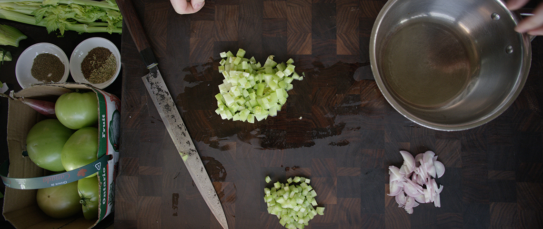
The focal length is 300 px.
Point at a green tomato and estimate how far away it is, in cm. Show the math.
Position in the image: (47, 144)
Opposite edges: (45, 168), (51, 119)
Size in pixels = √((51 - 45)² + (168 - 119)²) = 49 px
Real size ≈ 6.5 cm
Depth = focal length · real size / size in pixels = 300 · 6.5 / 49 = 39.8 cm
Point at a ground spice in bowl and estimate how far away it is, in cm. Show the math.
Position in the image: (99, 65)
Opposite edges: (86, 80), (110, 51)
Size in pixels = √((110 - 86)² + (80 - 51)²) = 38 px
Real size ≈ 5.7 cm
Depth = focal length · real size / size in pixels = 300 · 5.7 / 38 = 45.0 cm
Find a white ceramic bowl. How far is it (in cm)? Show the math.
Position in the image: (29, 62)
Opposite edges: (15, 73), (63, 52)
Size in pixels = √((63 - 15)² + (73 - 52)²) = 52 px
Real size ≈ 8.1 cm
Depth = focal length · real size / size in pixels = 300 · 8.1 / 52 = 46.7 cm
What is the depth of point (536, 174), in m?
0.43
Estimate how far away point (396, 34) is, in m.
0.41
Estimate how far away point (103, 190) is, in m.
0.40
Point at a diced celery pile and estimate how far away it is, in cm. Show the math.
Position in the image: (253, 87)
Opposite edges: (215, 97), (303, 76)
Size in pixels = √((303 - 215)² + (97 - 76)²) = 90 px
Real size ≈ 12.7 cm
Depth = focal length · real size / size in pixels = 300 · 12.7 / 90 = 42.3 cm
